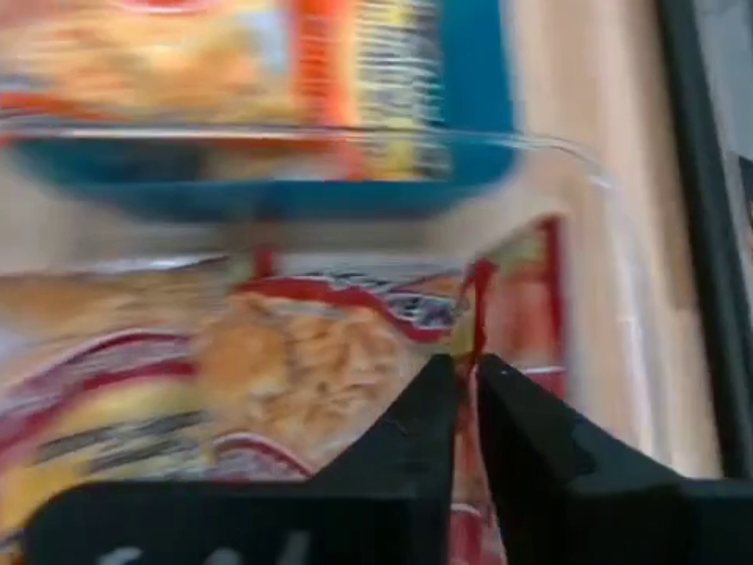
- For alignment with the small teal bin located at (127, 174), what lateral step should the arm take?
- 12 cm left
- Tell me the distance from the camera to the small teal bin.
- ~19 cm
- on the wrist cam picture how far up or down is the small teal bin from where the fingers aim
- 3 cm up
